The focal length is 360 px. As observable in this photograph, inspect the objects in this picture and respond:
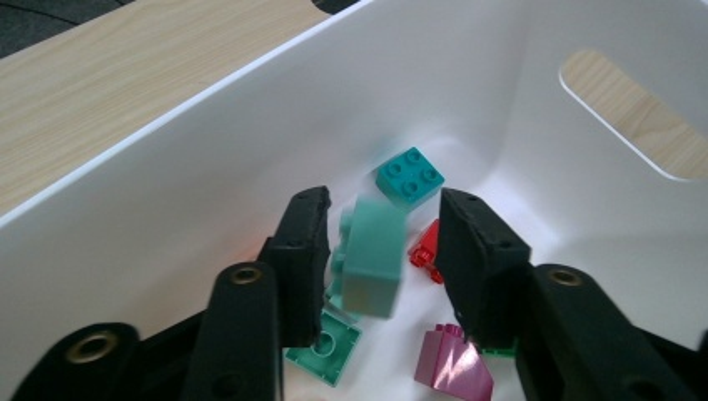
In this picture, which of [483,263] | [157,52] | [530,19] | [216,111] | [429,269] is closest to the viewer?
[483,263]

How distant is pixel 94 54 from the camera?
0.871 ft

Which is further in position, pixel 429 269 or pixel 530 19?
pixel 429 269

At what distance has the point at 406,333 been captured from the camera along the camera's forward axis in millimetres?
219

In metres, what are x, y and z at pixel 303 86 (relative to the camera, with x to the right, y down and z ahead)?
(-0.017, -0.039, 0.125)

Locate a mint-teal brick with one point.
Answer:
(373, 258)

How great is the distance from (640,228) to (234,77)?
0.224m

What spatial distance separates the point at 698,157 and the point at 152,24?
0.453 meters

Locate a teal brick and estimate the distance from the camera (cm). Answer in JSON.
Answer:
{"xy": [409, 176], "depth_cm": 23.1}

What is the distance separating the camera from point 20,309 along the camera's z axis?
0.096 meters

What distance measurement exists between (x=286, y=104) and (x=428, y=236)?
0.387 feet

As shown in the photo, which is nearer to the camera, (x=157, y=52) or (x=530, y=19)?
(x=530, y=19)

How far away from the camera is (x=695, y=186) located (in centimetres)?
16.8

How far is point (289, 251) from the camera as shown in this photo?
0.247 feet

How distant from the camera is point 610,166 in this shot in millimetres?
193

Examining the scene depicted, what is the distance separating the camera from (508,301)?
76 mm

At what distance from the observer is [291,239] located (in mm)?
78

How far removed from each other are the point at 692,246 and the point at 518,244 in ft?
0.563

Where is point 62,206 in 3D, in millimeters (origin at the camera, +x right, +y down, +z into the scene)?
(-70, 2, 87)
